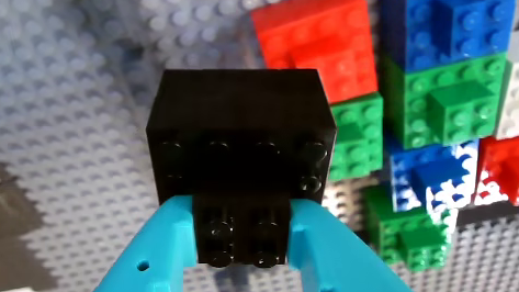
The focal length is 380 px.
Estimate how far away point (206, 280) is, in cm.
20.2
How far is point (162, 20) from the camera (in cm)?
12.1
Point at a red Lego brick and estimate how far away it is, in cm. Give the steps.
Pixel: (317, 31)
Edges: (266, 62), (370, 32)
Size in pixels = √((370 − 266)² + (62 − 32)²) = 108 px
Actual size ≈ 3.0 cm
Depth = focal length × actual size ÷ size in pixels = 380 × 3.0 ÷ 108 = 10.6 cm
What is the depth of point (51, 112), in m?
0.136
